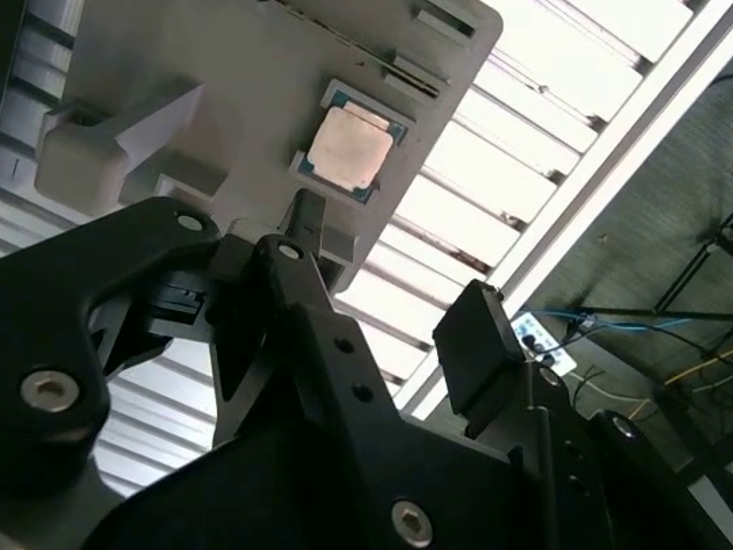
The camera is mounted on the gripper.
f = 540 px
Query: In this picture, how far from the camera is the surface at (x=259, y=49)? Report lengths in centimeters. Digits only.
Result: 31
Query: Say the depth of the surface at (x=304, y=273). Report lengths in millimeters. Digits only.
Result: 110
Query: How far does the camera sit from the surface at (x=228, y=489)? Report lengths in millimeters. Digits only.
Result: 65
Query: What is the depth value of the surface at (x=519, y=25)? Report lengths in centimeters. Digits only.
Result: 31
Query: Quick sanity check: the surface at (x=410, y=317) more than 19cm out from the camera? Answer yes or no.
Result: yes
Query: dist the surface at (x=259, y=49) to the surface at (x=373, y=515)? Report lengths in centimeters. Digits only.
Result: 30
